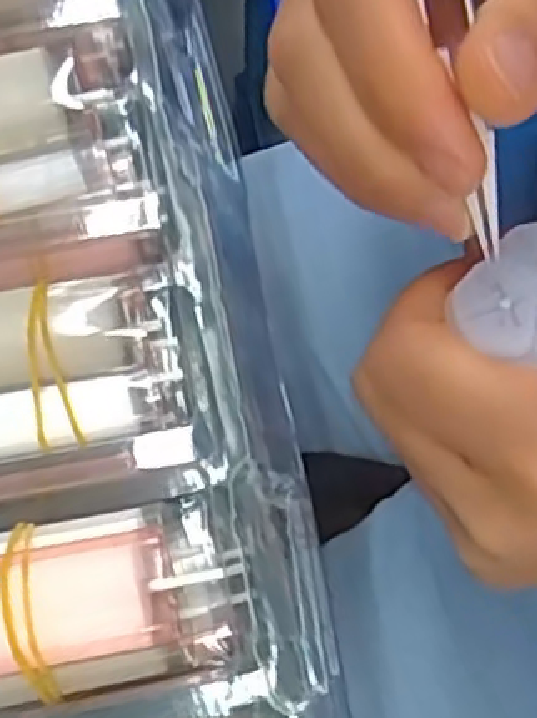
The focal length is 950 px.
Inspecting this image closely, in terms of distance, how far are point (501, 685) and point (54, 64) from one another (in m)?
0.268

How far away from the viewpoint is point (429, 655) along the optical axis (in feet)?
1.174

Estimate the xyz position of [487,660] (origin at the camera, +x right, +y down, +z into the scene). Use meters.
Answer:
(0.085, 0.116, 0.354)

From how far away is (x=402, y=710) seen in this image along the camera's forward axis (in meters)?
0.356

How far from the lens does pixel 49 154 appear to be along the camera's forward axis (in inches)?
8.56

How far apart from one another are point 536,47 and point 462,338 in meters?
0.057

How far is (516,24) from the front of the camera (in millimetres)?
171

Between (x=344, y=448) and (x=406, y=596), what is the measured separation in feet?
0.396

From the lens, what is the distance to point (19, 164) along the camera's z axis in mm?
217

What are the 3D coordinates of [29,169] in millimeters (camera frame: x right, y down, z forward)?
(-52, -41, 218)

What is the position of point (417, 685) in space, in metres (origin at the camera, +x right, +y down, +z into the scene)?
(0.058, 0.127, 0.356)

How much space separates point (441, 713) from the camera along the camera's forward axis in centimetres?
35.5

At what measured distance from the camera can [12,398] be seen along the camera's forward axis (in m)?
0.200

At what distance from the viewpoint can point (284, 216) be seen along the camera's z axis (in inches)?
17.26

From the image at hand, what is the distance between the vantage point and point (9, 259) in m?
0.240
